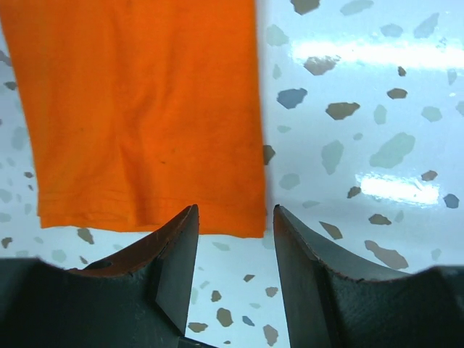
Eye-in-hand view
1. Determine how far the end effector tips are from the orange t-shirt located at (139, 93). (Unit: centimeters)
11.9
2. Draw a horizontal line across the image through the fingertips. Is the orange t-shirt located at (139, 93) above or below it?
above
